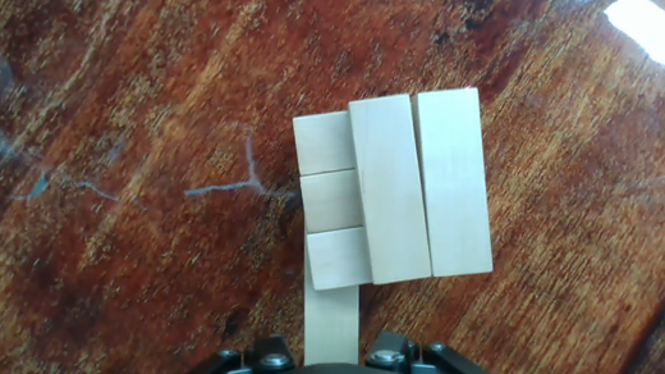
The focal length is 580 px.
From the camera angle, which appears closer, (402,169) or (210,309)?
(402,169)

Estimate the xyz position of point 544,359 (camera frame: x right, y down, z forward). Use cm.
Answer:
(12.6, 10.2, 34.5)

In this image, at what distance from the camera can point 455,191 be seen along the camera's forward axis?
0.776 feet

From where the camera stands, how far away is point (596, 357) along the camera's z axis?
34.7cm

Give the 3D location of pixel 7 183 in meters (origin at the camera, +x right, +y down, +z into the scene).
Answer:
(-0.184, -0.002, 0.332)

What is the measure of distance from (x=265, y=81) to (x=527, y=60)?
0.155 metres

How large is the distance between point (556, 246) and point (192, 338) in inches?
8.69

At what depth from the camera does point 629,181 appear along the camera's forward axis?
34.4 cm

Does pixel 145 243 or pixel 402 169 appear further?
pixel 145 243

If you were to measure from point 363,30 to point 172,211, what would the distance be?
15.3 centimetres

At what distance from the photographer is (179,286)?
0.337 metres

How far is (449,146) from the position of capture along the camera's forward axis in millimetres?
236

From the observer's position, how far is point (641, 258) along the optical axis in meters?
0.346

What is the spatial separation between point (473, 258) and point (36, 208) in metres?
0.246

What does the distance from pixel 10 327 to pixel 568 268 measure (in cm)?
32.5

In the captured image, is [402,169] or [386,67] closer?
[402,169]

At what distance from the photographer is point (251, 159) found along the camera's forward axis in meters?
0.337

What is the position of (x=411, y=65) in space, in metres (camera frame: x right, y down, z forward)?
(0.046, -0.071, 0.338)

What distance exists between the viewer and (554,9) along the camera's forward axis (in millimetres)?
340

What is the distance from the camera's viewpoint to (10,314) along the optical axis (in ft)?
1.095

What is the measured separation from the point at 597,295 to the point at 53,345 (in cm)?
31.9
